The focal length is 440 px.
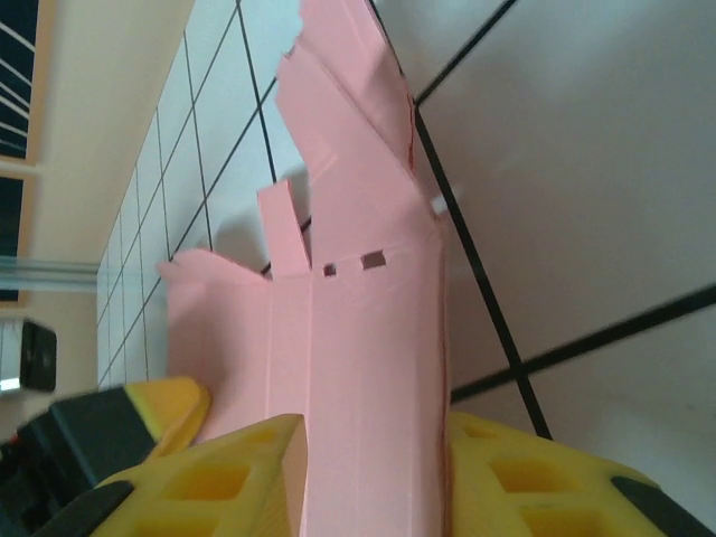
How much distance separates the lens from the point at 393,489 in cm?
14.7

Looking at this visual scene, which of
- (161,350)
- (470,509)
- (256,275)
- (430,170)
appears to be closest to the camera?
(470,509)

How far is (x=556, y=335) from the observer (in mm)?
115

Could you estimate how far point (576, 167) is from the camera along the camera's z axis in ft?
0.373

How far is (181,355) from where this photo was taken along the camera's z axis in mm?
320

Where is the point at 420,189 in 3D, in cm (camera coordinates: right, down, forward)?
(2.1, -2.8, 15.0)

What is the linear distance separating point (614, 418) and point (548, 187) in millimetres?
60

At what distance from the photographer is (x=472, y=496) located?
6.1 cm

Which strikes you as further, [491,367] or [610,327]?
[491,367]

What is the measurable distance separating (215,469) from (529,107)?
0.120 meters

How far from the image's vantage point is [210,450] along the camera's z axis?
2.91 inches

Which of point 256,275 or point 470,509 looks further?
point 256,275

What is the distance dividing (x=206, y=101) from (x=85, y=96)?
0.244m

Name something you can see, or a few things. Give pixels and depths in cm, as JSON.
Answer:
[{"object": "narrow pink panel", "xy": [369, 369], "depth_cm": 16.5}]

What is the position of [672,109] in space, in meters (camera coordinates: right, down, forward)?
(0.070, -0.037, 0.097)

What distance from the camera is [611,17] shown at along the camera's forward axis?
0.109 metres

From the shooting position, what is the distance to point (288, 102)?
0.210m
